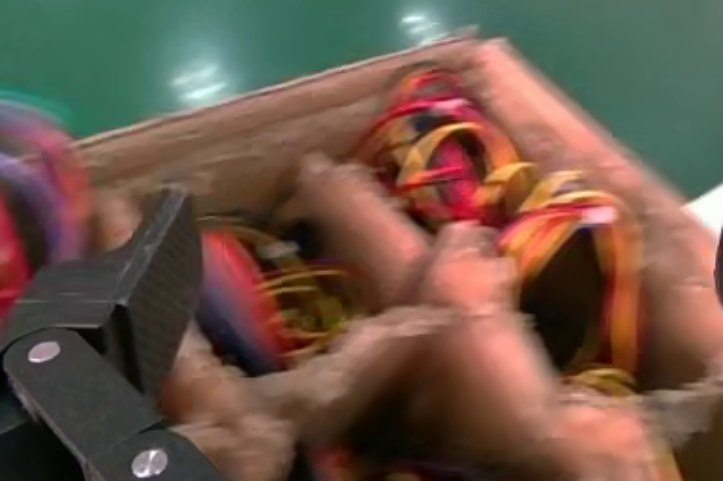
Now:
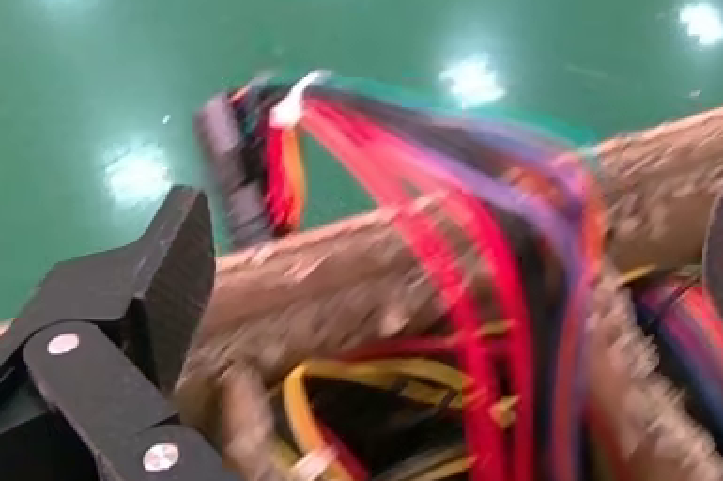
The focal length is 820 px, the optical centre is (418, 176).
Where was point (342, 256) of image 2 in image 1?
out of view
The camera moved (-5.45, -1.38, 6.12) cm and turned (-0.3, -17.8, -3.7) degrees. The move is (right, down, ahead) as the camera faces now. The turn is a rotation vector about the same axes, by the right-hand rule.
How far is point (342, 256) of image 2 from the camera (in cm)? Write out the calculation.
Match in image 1: out of view, so can't triangulate
Depth by eye ≈ 18.9 cm
